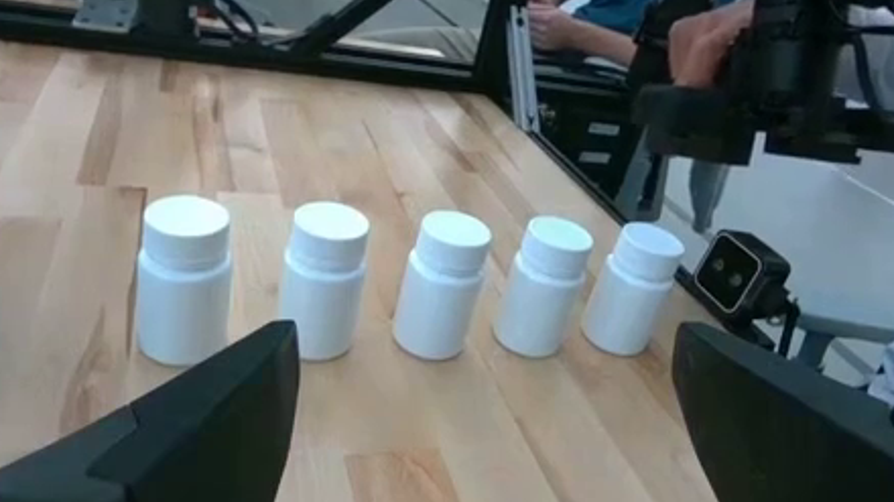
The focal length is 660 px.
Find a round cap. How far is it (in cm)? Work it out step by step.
Pixel: (187, 220)
Endpoints: (145, 232), (228, 232)
Size in the image = 228 - 145 = 83 px
Physical size ≈ 3.4 cm
Depth = focal length * physical size / size in the image = 660 * 3.4 / 83 = 27.0 cm
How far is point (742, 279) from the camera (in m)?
0.436
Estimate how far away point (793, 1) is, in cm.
33.0
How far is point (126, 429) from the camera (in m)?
0.068
